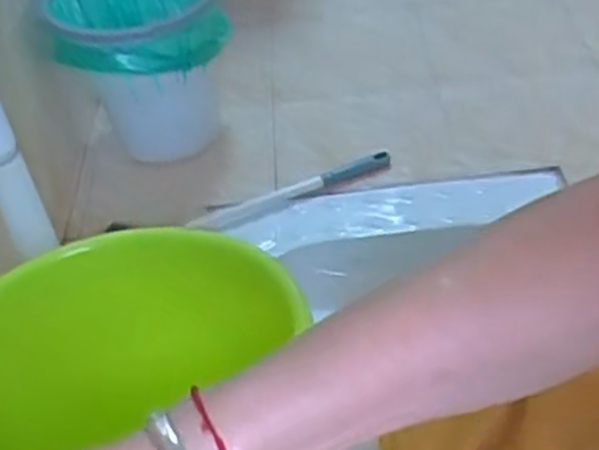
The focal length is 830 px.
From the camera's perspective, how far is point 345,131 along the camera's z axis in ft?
4.73

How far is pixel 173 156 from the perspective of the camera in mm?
1362

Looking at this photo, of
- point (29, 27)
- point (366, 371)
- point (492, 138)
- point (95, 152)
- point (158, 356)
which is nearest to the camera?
point (366, 371)

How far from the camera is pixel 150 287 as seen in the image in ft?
2.56

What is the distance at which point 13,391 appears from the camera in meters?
0.79

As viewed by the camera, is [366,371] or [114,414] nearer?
[366,371]

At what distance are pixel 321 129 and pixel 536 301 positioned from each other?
111.6 cm

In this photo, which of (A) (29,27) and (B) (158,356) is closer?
(B) (158,356)

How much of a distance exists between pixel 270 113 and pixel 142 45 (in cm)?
30.4

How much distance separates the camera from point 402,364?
31.1 centimetres

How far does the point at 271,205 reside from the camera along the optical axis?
1.27 meters

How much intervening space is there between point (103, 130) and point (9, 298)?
56.3 cm

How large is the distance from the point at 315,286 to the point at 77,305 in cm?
51.6

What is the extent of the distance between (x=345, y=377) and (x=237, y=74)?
3.867ft

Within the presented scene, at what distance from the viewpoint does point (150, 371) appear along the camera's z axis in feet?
2.67

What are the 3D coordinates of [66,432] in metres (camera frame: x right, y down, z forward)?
(-0.221, 0.198, 0.816)

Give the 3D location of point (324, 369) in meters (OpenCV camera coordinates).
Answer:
(0.010, 0.055, 0.312)

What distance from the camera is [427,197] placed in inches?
49.23

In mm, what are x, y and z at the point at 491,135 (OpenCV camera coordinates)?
(333, -155, 1420)

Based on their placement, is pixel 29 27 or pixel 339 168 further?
pixel 339 168

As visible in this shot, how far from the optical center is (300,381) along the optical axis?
0.31m

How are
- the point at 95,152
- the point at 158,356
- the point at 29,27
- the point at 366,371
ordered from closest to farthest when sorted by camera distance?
1. the point at 366,371
2. the point at 158,356
3. the point at 29,27
4. the point at 95,152

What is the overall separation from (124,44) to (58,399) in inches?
21.61
